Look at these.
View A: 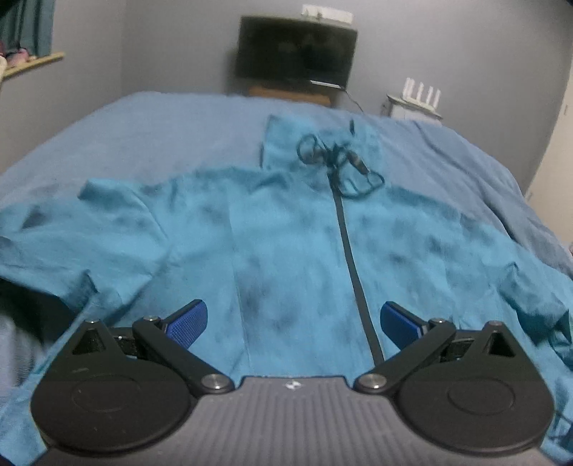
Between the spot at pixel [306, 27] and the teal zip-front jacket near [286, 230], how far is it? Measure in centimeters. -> Approx. 161.9 centimetres.
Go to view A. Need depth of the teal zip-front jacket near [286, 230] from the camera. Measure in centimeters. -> Approx. 38.7 centimetres.
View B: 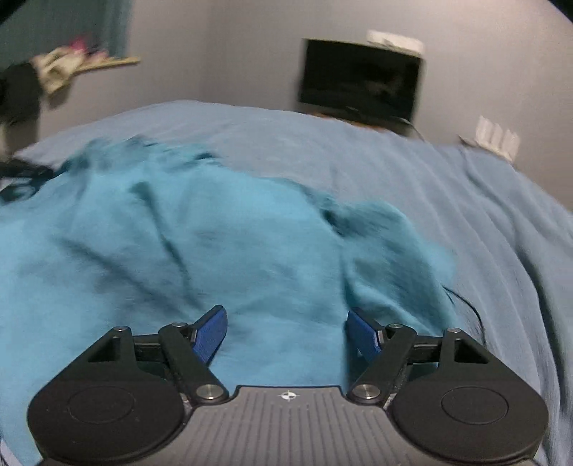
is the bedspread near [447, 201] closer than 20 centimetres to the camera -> No.
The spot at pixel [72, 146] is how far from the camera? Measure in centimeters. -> Approx. 46.2 centimetres.
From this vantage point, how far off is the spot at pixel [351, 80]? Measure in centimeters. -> Approx. 135.1 centimetres.
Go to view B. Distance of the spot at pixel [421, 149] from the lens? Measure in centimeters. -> Approx. 55.9 centimetres.
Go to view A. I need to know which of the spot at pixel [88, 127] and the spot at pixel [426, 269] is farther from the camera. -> The spot at pixel [88, 127].
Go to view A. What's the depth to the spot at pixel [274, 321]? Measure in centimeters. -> Approx. 27.8 centimetres.
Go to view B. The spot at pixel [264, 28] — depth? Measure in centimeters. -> Approx. 152.2 centimetres.
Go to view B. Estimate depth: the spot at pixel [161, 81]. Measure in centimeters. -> Approx. 167.4 centimetres.
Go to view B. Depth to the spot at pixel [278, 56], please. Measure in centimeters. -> Approx. 160.4 centimetres.
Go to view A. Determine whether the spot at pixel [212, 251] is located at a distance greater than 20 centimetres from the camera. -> Yes.
